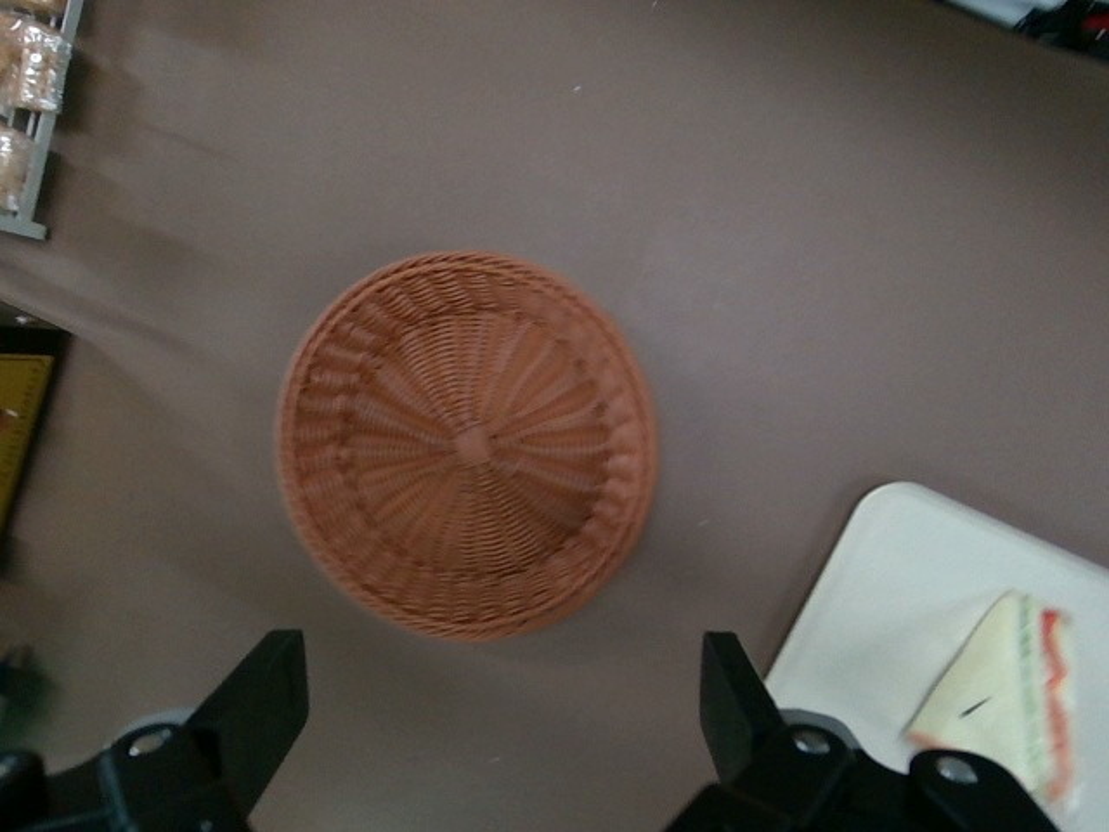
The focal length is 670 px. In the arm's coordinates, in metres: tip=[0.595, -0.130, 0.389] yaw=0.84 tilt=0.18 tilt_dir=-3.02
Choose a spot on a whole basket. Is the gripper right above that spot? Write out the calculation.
Whole basket: pixel (466, 444)
Spot straight below the gripper: (604, 468)
Gap right in the picture ~ -0.113 m
Gap up in the picture ~ 0.018 m
Picture right, in the arm's axes = (cos(yaw), sin(yaw)) = (cos(0.84), sin(0.84)) = (0.667, 0.745)
Picture up, in the arm's axes = (-sin(yaw), cos(yaw)) = (-0.745, 0.667)
Move = gap right * picture right + gap up * picture up = -0.113 * (0.667, 0.745) + 0.018 * (-0.745, 0.667) = (-0.089, -0.072) m
New position = tip + move = (0.595, -0.130) + (-0.089, -0.072) = (0.506, -0.202) m
Distance to move = sqrt((-0.089)**2 + (-0.072)**2) = 0.114 m
Lined up (within 0.02 m)? 0.114 >= 0.02, so no
